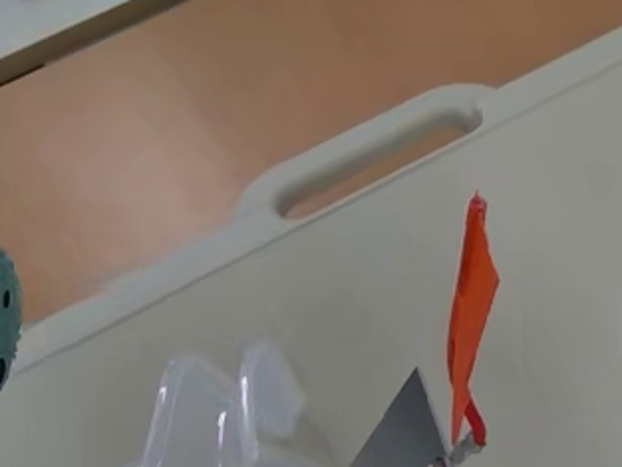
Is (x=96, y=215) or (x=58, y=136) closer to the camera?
(x=96, y=215)

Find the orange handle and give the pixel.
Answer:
(469, 305)

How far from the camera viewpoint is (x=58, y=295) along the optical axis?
0.64m

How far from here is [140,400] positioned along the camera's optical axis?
0.30 metres

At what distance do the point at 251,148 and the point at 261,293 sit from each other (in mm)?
375

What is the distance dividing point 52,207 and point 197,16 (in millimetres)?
240

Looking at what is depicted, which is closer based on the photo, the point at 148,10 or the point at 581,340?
the point at 581,340

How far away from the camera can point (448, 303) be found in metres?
0.29

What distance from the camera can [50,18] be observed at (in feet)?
2.67

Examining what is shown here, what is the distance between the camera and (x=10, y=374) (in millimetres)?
318

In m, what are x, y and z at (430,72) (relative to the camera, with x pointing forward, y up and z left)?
(0.680, 0.141, -0.105)

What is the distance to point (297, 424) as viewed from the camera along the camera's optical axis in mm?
282

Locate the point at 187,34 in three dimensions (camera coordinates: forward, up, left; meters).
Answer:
(0.772, 0.191, 0.116)

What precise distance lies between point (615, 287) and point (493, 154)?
3.16 inches

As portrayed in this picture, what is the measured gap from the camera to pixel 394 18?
2.382 feet

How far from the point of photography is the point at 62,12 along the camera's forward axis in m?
0.81

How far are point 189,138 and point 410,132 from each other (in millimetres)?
372
